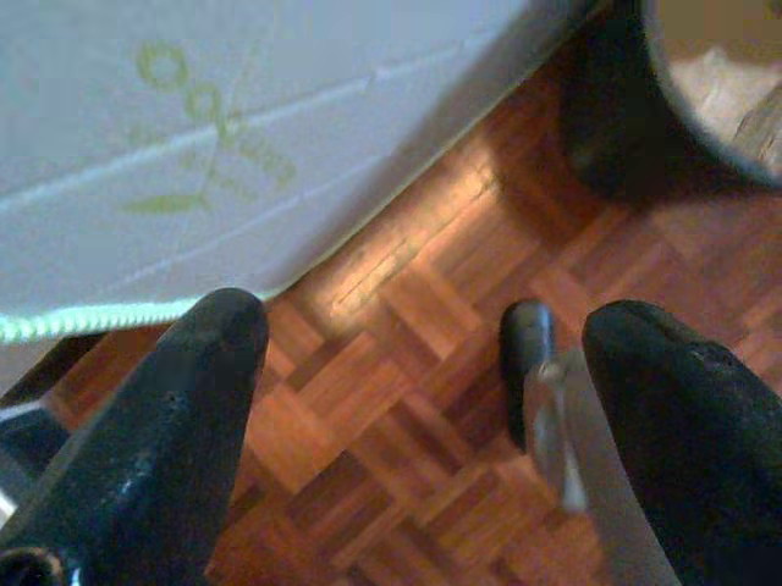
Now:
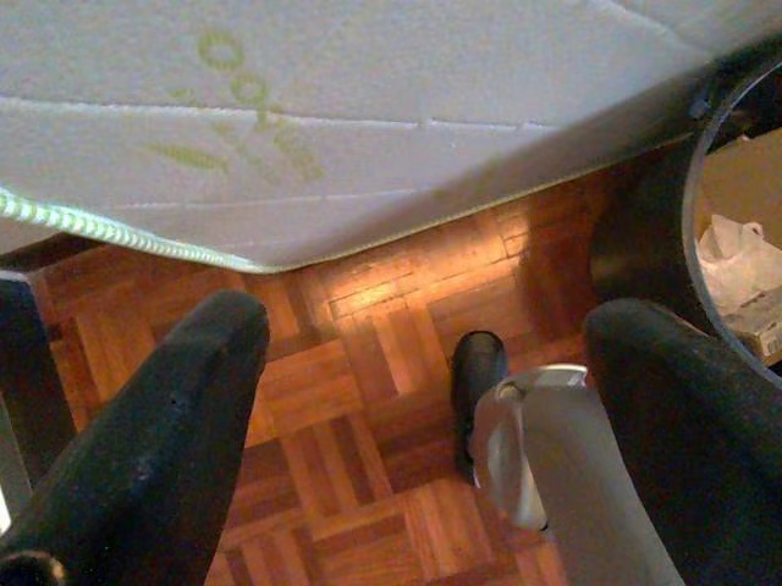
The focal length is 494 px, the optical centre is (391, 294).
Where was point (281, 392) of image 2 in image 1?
[331, 404]
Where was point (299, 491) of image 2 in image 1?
[389, 487]
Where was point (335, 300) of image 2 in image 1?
[343, 298]
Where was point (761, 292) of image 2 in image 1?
[745, 114]
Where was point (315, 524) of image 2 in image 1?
[416, 511]
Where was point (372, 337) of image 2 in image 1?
[393, 316]
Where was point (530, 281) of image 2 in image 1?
[519, 199]
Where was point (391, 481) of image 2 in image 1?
[469, 441]
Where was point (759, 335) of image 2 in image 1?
[761, 152]
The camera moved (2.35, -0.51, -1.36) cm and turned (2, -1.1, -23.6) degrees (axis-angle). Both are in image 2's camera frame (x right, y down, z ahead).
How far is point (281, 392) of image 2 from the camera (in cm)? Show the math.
Same point in image 1: (331, 404)
Lens distortion: small
Corrected for the turn = (331, 404) rotated by (-2, 1.1, 23.6) degrees = (297, 390)
Disparity in x = 297 - 281 = 16 px
Pixels from centre = 297 - 391 = -94 px
Depth = (focal length * move right - pixels from centre * move ahead) / disparity = (494 * 2.35 - (-94) * (-1.36)) / 16 = (1160.9 - 127.84) / 16 = 1033.06 / 16 = 64.6 cm
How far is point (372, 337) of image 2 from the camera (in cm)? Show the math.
Same point in image 1: (393, 316)
Lens distortion: small
Corrected for the turn = (393, 316) rotated by (-2, 1.1, 23.6) degrees = (390, 334)
Disparity in x = 390 - 372 = 18 px
Pixels from centre = 390 - 391 = -1 px
Depth = (focal length * move right - pixels from centre * move ahead) / disparity = (494 * 2.35 - (-1) * (-1.36)) / 18 = (1160.9 - 1.36) / 18 = 1159.54 / 18 = 64.4 cm
